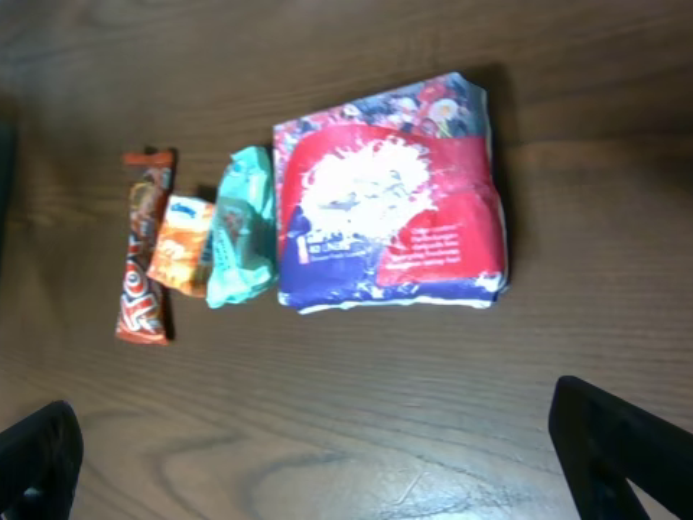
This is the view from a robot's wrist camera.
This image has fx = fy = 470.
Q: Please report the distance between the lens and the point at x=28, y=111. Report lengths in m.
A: 0.546 m.
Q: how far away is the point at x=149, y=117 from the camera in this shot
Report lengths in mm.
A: 443 mm.
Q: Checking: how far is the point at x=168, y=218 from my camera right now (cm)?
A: 36.7 cm.
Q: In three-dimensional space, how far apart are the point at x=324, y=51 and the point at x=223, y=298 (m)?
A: 0.206 m.
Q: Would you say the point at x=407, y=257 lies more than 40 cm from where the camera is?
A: No.
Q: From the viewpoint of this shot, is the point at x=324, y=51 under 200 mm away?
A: No.
